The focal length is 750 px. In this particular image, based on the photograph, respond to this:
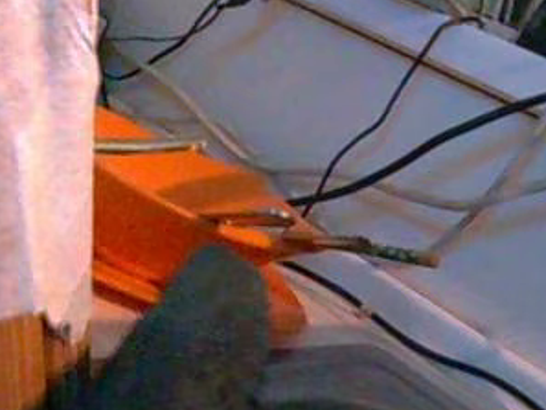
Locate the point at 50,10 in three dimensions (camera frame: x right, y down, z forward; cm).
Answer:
(-1.9, -1.6, 6.6)

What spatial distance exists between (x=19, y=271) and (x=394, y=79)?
0.53m

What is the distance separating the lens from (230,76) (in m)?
0.67

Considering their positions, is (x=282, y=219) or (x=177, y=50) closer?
(x=282, y=219)

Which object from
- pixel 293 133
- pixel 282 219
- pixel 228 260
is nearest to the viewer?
pixel 228 260

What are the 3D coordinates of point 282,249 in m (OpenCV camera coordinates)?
(0.005, 0.023, 0.386)

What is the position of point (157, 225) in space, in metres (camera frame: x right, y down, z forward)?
(-0.055, 0.010, 0.364)

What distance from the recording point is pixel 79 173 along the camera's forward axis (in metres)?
0.07

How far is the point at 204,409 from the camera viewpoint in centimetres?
7.1

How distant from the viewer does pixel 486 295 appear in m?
0.51

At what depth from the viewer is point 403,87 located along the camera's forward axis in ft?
1.86

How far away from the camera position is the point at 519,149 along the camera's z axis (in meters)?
0.51

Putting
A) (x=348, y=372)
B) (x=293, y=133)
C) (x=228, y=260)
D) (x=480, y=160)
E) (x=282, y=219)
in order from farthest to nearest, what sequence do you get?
(x=293, y=133) > (x=480, y=160) > (x=348, y=372) > (x=282, y=219) > (x=228, y=260)

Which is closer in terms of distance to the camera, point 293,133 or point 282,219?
point 282,219

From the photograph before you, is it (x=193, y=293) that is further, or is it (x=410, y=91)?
(x=410, y=91)

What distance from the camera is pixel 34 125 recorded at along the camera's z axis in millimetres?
68

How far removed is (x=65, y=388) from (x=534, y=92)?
48.2cm

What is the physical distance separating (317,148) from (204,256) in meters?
0.51

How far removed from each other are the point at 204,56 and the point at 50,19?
2.095ft

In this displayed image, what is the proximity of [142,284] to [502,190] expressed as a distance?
0.862ft

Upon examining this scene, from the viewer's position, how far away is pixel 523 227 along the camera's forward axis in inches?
19.71

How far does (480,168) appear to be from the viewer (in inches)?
20.52

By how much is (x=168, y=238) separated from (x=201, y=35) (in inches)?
14.64
